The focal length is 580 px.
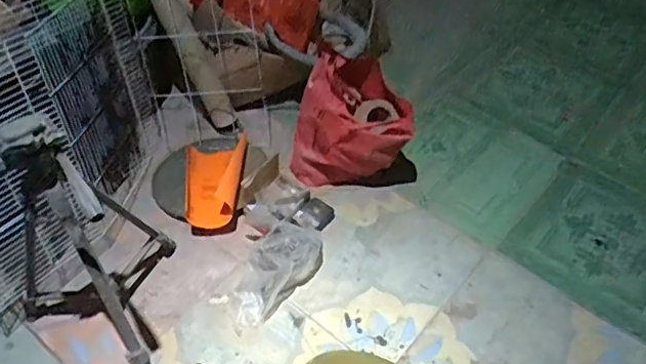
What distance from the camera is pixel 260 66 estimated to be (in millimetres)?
1455

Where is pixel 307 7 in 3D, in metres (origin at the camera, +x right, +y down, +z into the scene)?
(-0.038, -0.434, 1.455)

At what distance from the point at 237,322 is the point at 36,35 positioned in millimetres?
652

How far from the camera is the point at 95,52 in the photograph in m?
1.21

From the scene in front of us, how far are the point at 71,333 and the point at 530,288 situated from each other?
37.51 inches

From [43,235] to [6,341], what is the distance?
0.26 metres

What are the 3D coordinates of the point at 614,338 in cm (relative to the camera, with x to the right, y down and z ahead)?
(58.6, 31.5, 115.6)

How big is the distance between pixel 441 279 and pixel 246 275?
0.42m

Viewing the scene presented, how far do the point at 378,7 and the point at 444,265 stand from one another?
791mm

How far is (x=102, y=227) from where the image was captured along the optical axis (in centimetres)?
127.6

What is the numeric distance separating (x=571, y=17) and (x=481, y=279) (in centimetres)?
59.7

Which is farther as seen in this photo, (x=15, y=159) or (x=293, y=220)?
(x=293, y=220)

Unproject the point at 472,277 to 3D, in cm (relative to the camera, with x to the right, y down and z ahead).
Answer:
(32.0, 20.4, 123.4)

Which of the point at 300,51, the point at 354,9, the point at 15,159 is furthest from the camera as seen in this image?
the point at 354,9

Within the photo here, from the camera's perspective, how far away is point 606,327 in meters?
1.18

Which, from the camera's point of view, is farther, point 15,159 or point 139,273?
point 139,273

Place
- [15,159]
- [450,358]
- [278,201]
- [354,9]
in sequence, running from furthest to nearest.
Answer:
1. [354,9]
2. [278,201]
3. [450,358]
4. [15,159]

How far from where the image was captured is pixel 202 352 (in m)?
1.13

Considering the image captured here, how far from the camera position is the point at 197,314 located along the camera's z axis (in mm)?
1179

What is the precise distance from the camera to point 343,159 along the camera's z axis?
53.57 inches

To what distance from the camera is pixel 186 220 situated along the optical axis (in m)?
1.32

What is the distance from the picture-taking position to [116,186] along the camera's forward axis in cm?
128.4

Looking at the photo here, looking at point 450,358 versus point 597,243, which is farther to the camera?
point 597,243
